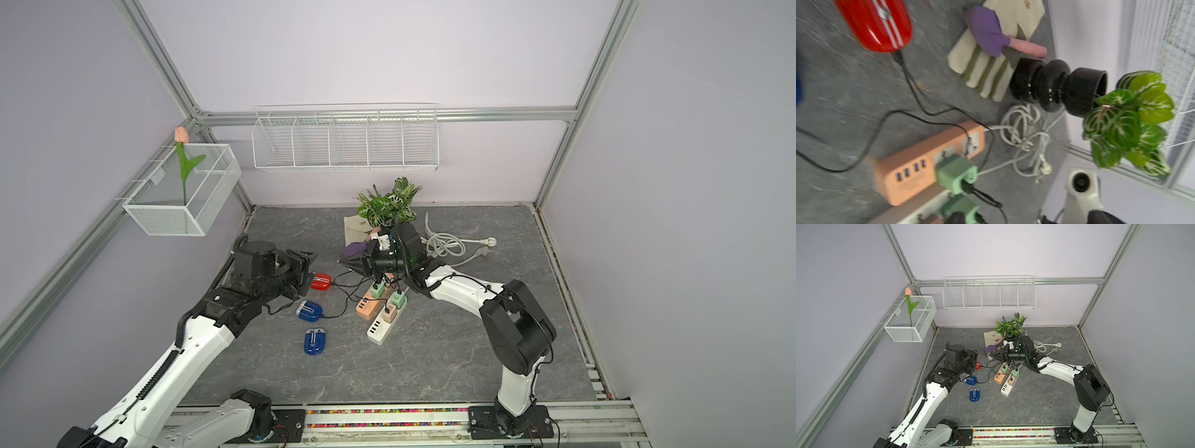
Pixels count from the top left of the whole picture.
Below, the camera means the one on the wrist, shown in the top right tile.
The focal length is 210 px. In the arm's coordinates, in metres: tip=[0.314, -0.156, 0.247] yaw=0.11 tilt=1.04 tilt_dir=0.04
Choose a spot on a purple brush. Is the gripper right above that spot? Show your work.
Purple brush: pixel (988, 30)
Where the gripper would land: (817, 98)
Gap right in the picture ≈ 0.229 m
Gap up in the picture ≈ 0.021 m
Picture right, in the arm's axes = (cos(yaw), sin(yaw)) = (cos(0.11), sin(0.11)) = (0.994, 0.110)
Picture up, in the arm's axes = (-sin(yaw), cos(yaw)) = (-0.110, 0.994)
Move = gap right × picture right + gap up × picture up = 0.229 × (0.994, 0.110) + 0.021 × (-0.110, 0.994) = (0.225, 0.046) m
Goal = tip + move = (0.314, -0.156) + (0.225, 0.046) = (0.539, -0.110) m
Distance to move = √(0.225² + 0.046²) = 0.230 m
Lined up (within 0.02 m)? 0.230 ≥ 0.02, so no
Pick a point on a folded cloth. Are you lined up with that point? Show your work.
Folded cloth: pixel (1011, 13)
Where the gripper would land: (817, 98)
Gap right in the picture ≈ 0.294 m
Gap up in the picture ≈ 0.038 m
Picture right, in the arm's axes = (cos(yaw), sin(yaw)) = (cos(0.11), sin(0.11)) = (0.994, 0.110)
Picture up, in the arm's axes = (-sin(yaw), cos(yaw)) = (-0.110, 0.994)
Move = gap right × picture right + gap up × picture up = 0.294 × (0.994, 0.110) + 0.038 × (-0.110, 0.994) = (0.288, 0.070) m
Goal = tip + move = (0.314, -0.156) + (0.288, 0.070) = (0.602, -0.086) m
Distance to move = √(0.288² + 0.070²) = 0.296 m
Lined up (within 0.02 m)? 0.296 ≥ 0.02, so no
